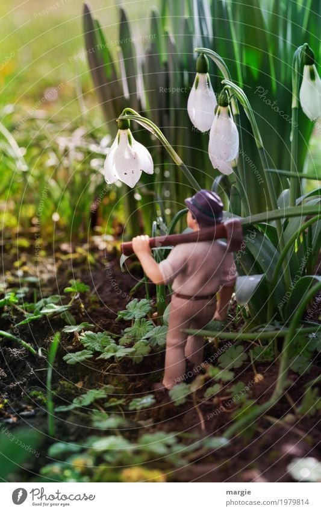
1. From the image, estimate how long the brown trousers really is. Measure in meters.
Roughly 0.038 meters.
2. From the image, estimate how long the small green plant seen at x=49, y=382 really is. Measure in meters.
Roughly 0.043 meters.
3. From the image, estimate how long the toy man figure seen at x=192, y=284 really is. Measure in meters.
Roughly 0.082 meters.
